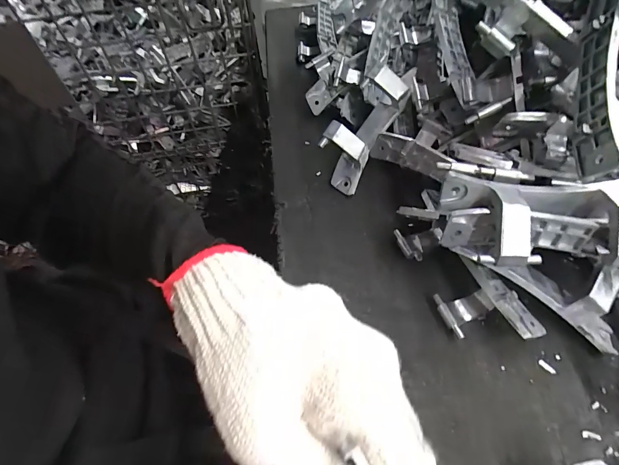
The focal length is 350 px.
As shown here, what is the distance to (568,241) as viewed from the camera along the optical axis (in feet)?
0.81

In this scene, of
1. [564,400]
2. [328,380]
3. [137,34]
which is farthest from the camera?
[137,34]

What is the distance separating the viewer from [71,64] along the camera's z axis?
0.77 m

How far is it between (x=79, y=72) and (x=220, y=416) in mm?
897

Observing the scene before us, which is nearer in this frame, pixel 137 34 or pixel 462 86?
pixel 462 86

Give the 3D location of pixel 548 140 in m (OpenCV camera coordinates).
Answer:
(0.190, -0.073, 0.276)

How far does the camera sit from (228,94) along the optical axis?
0.70m

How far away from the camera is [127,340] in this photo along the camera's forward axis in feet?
1.16

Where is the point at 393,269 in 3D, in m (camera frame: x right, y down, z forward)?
(0.079, 0.034, 0.324)

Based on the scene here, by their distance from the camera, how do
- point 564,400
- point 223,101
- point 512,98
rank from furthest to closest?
point 223,101, point 512,98, point 564,400

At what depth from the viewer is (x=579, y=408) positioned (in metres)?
0.26

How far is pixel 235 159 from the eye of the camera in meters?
0.85

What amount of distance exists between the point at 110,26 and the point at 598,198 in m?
1.07

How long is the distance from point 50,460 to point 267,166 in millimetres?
722

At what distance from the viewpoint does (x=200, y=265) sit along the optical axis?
167 mm

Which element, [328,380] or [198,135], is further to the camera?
[198,135]

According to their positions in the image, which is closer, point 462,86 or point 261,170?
point 462,86

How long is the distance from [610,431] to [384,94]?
33.9cm

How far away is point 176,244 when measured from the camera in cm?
18.6

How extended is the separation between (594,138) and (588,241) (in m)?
0.07

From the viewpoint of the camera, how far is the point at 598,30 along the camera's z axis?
0.781 ft

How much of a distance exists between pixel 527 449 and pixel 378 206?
22.9 centimetres

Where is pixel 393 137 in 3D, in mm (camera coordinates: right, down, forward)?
(85, -96, 350)
